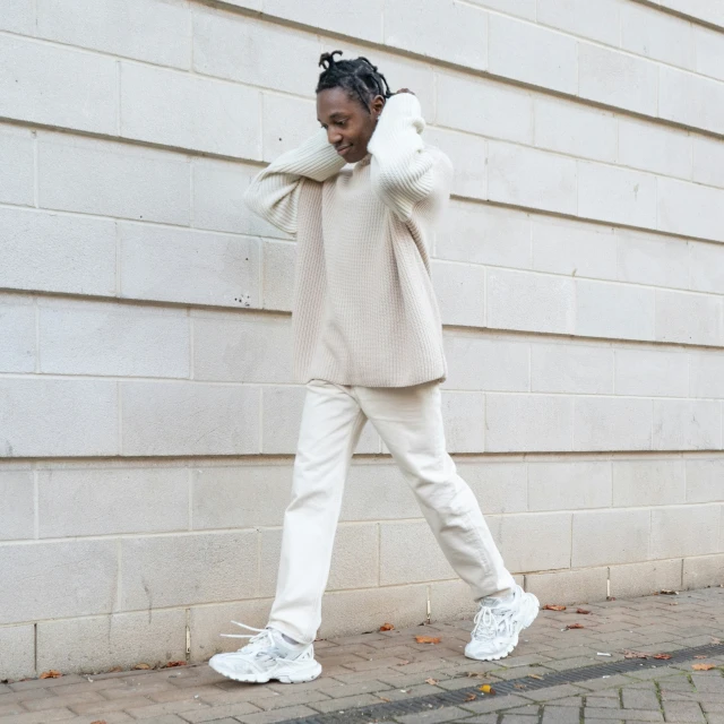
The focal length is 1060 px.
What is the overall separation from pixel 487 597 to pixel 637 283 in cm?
249

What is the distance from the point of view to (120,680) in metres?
3.83

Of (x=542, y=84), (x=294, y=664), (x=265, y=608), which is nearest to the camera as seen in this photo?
(x=294, y=664)

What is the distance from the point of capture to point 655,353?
6.04 meters

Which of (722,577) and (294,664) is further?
(722,577)

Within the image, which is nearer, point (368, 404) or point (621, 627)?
point (368, 404)

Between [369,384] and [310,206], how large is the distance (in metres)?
0.75

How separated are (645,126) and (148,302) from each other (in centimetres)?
330

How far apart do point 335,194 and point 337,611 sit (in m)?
1.82

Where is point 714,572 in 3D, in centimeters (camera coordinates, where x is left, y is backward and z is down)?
(-208, -626, 125)

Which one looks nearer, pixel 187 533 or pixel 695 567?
pixel 187 533

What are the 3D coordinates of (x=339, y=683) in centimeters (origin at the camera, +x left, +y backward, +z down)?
(8, -374, 113)

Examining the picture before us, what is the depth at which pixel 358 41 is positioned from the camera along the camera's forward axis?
4773 millimetres

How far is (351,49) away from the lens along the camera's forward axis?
476 cm

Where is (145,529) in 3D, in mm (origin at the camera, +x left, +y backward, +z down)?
(839, -4105, 651)

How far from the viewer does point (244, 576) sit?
4355 millimetres

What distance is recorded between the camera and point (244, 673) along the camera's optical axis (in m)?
3.62

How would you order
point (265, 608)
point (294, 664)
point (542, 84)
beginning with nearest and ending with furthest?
point (294, 664)
point (265, 608)
point (542, 84)

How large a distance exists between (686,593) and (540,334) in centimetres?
178

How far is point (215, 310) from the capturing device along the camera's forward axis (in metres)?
4.33

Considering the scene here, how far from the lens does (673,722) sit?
3336 millimetres

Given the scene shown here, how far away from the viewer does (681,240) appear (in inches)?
244

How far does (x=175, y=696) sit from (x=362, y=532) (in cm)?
136
